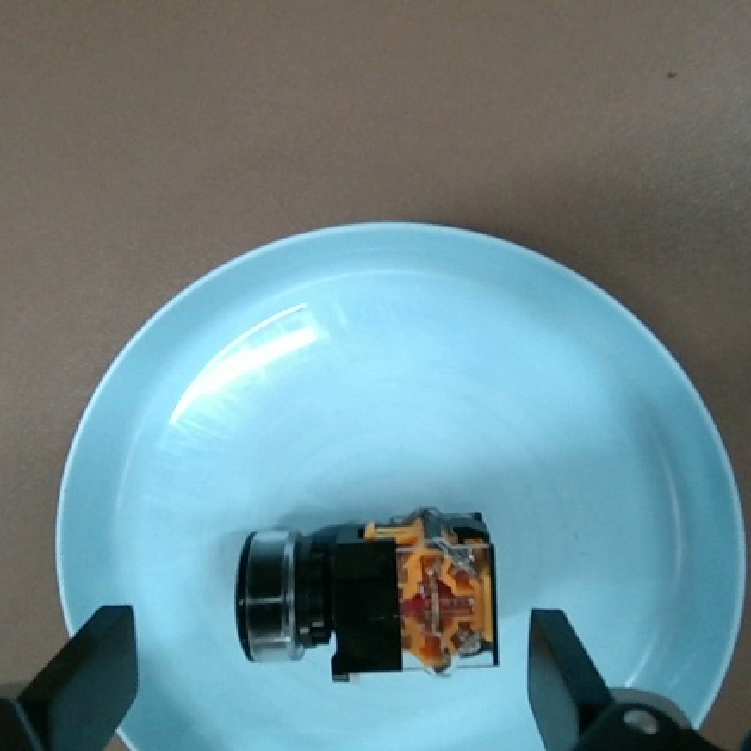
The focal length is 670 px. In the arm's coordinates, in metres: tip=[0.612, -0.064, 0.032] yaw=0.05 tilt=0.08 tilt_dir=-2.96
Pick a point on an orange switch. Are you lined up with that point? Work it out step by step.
Orange switch: pixel (369, 596)
Going straight down, the gripper lands at: (333, 639)
Error right in the picture ~ 0.010 m
Error up in the picture ~ 0.012 m
Picture right, in the arm's axes = (cos(yaw), sin(yaw)) = (cos(0.05), sin(0.05)) = (0.999, 0.050)
Picture up, in the arm's axes = (-sin(yaw), cos(yaw)) = (-0.050, 0.999)
Move = error right * picture right + error up * picture up = 0.010 * (0.999, 0.050) + 0.012 * (-0.050, 0.999) = (0.009, 0.012) m
New position = tip + move = (0.612, -0.064) + (0.009, 0.012) = (0.621, -0.052) m
Distance to move = sqrt(0.009**2 + 0.012**2) = 0.015 m
Lined up (within 0.02 m)? 0.015 < 0.02, so yes
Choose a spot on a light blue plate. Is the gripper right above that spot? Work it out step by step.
Light blue plate: pixel (386, 352)
Going straight down, the gripper lands at: (333, 639)
Error right in the picture ~ 0.014 m
Error up in the picture ~ 0.071 m
Picture right, in the arm's axes = (cos(yaw), sin(yaw)) = (cos(0.05), sin(0.05)) = (0.999, 0.050)
Picture up, in the arm's axes = (-sin(yaw), cos(yaw)) = (-0.050, 0.999)
Move = error right * picture right + error up * picture up = 0.014 * (0.999, 0.050) + 0.071 * (-0.050, 0.999) = (0.010, 0.072) m
New position = tip + move = (0.612, -0.064) + (0.010, 0.072) = (0.622, 0.008) m
Distance to move = sqrt(0.010**2 + 0.072**2) = 0.073 m
Lined up (within 0.02 m)? 0.073 >= 0.02, so no
